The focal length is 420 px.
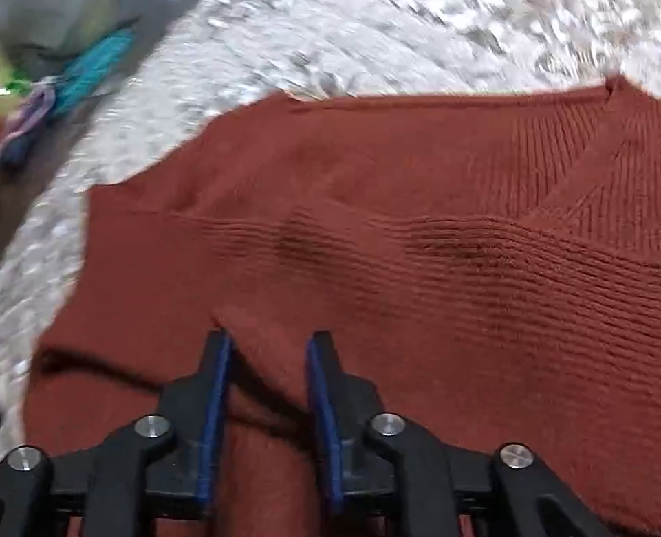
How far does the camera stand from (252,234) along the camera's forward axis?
17.8cm

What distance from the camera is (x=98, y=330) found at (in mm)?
180

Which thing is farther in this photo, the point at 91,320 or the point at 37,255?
the point at 37,255

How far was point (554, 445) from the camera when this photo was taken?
10.6cm

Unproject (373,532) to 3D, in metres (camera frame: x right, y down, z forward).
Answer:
(0.016, 0.080, 0.111)

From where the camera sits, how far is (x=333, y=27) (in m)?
0.28

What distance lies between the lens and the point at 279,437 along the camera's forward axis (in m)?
0.14

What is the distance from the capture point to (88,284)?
0.650ft

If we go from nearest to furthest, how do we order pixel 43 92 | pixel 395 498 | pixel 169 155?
pixel 395 498 < pixel 169 155 < pixel 43 92

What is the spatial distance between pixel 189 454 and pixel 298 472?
6.6cm

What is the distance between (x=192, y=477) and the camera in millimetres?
68

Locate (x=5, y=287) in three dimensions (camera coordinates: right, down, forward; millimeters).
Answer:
(-263, 20, 271)

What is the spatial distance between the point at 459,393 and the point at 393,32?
0.23 meters

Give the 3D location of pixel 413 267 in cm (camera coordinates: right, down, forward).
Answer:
(3.0, 0.0, 14.9)

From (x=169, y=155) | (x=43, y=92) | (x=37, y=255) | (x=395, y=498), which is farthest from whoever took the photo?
(x=43, y=92)

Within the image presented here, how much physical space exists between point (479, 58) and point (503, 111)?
54 millimetres

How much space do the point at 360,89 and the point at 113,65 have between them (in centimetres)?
42.6

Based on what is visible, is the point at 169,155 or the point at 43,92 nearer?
the point at 169,155

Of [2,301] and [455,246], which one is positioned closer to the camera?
[455,246]

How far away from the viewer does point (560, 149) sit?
0.15 metres

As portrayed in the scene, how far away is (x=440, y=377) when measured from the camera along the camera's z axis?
0.13 meters

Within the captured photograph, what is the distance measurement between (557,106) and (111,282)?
0.23 metres

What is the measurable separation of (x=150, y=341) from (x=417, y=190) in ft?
0.43
